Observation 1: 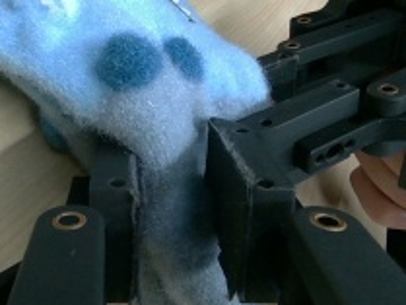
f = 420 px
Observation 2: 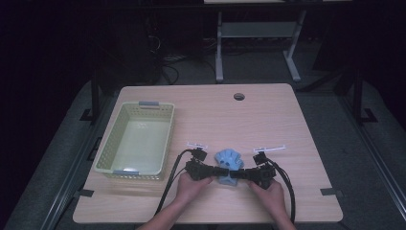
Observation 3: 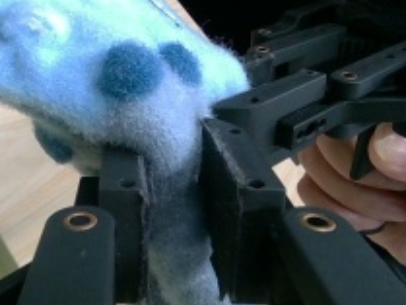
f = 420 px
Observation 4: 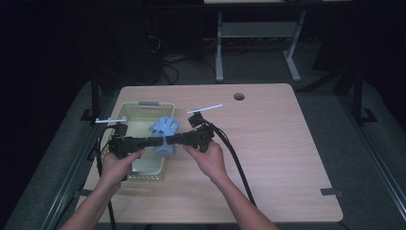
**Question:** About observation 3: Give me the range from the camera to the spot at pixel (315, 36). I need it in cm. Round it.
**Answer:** 18

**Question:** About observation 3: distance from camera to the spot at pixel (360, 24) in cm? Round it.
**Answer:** 18

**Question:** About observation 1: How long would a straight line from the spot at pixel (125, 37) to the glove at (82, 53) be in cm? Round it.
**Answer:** 1

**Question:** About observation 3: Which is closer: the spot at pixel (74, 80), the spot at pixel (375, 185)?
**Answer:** spot at pixel (74, 80)

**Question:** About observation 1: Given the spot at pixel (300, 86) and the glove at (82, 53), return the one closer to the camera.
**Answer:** glove at (82, 53)

